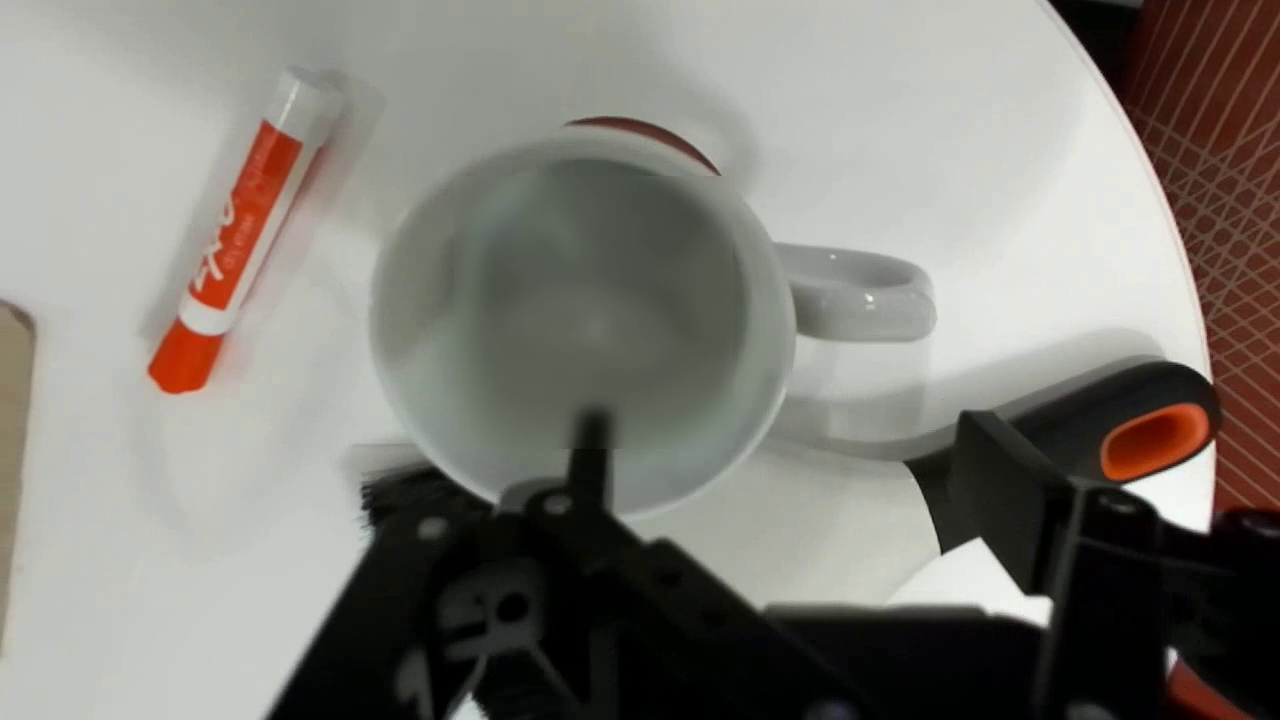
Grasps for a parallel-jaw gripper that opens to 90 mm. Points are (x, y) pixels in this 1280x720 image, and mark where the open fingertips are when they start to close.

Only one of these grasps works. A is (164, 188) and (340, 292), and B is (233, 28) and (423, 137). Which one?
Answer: A

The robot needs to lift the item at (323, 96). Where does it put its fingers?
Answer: [[199, 214], [305, 274]]

